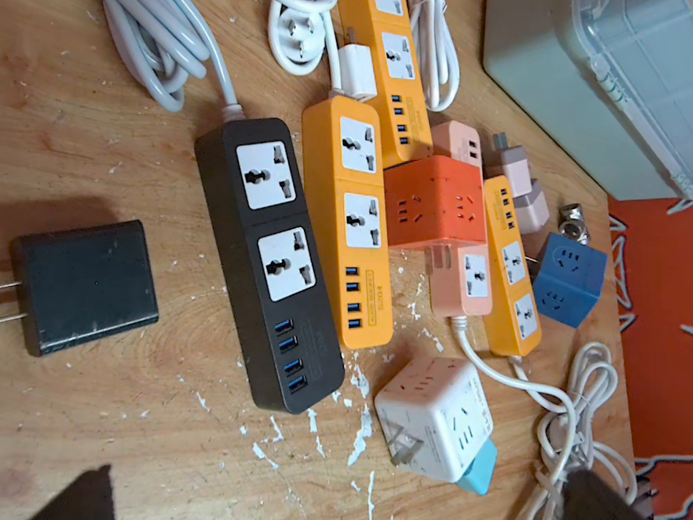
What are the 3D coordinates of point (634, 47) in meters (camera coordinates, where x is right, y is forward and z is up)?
(0.260, 0.431, 0.181)

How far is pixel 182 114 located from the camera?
26.8 centimetres

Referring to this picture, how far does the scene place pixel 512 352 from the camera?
46.1 cm

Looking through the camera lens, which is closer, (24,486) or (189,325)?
(24,486)

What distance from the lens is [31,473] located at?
0.210m

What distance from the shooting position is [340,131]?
0.317 metres

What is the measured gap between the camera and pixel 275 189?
0.274 metres

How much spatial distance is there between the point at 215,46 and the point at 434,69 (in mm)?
199

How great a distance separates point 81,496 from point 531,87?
53.4cm

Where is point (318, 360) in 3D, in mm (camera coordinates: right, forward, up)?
(-17, 287, -54)

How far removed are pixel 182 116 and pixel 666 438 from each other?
804 mm

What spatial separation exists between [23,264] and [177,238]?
8.0 centimetres

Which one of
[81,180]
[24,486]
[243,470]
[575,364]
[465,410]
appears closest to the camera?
[24,486]

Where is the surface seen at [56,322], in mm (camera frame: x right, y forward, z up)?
(-121, 198, -24)

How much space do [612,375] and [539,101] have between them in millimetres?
310

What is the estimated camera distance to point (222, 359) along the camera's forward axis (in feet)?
0.908

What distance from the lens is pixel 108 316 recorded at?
21.3 cm

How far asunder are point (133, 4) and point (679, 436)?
2.801ft

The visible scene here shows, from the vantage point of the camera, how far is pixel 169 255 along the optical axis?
0.258 m

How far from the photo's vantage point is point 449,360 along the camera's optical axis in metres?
0.361

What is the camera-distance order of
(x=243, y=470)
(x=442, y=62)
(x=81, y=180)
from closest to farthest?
(x=81, y=180) → (x=243, y=470) → (x=442, y=62)

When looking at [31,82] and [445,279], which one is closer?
[31,82]

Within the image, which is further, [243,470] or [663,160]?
[663,160]
